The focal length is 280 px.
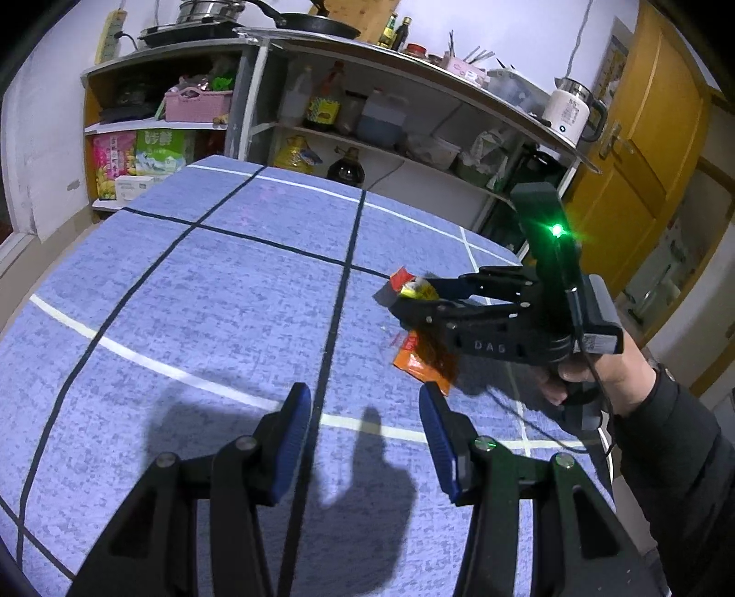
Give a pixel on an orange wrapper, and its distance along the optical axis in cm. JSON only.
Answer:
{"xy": [421, 361], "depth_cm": 20.9}

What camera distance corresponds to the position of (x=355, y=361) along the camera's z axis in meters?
0.194

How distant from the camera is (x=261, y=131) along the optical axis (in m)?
0.783

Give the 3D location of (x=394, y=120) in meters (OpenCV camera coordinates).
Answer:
(0.110, -0.703, 0.842)

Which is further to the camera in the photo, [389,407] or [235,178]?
[235,178]

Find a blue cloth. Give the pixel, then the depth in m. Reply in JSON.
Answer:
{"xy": [206, 285], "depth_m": 0.196}

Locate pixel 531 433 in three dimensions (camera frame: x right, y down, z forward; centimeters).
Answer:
(14.1, 10.0, 19.1)

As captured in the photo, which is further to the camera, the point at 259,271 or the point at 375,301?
the point at 375,301

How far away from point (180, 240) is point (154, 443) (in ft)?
0.610

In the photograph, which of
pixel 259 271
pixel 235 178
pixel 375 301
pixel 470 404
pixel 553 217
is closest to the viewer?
pixel 553 217

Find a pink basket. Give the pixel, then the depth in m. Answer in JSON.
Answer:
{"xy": [198, 104], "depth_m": 0.522}

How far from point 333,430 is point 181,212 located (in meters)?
0.271

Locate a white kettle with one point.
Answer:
[570,115]

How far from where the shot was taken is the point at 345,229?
0.314 meters

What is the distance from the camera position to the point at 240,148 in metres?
0.660

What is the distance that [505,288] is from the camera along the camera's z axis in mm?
221

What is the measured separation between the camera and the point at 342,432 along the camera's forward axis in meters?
0.155

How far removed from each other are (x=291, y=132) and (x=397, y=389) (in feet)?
3.694

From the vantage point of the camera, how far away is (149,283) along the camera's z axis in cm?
17.5

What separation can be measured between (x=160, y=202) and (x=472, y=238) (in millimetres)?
454

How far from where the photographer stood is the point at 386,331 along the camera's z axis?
224 mm

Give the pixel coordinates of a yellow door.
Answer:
(643,152)
